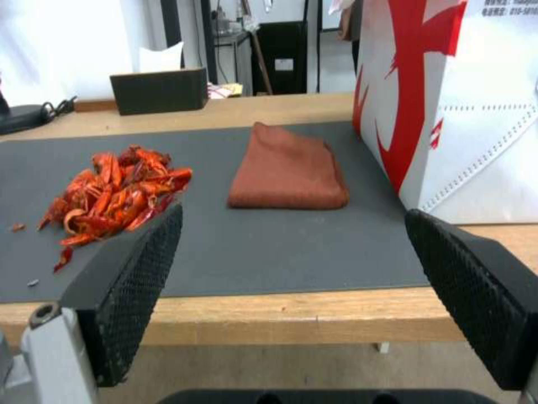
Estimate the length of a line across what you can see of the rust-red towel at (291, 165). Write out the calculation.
Actual size: about 13.8 cm
Edges: (241, 164), (339, 167)
Size in pixels = sqrt((339 - 241)^2 + (167 - 164)^2) = 98 px
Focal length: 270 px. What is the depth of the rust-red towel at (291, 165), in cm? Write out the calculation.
Depth = focal length * actual size / size in pixels = 270 * 13.8 / 98 = 38.0 cm
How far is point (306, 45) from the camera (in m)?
2.627
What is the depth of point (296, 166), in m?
0.390
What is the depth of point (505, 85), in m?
0.246
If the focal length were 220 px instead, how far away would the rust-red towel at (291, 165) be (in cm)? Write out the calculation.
Depth = focal length * actual size / size in pixels = 220 * 13.8 / 98 = 31.0 cm
